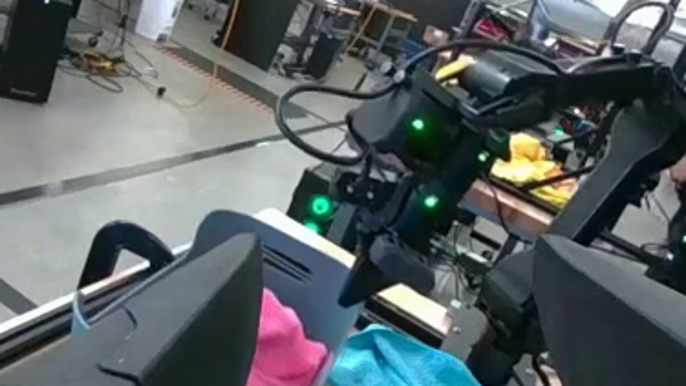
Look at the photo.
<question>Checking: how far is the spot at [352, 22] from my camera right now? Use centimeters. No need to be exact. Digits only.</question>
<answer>562</answer>
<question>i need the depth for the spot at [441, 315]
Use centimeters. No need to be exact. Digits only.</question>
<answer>87</answer>
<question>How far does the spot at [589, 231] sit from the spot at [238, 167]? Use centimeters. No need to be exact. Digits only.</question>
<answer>319</answer>
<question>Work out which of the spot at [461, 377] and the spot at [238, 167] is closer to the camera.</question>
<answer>spot at [461, 377]</answer>
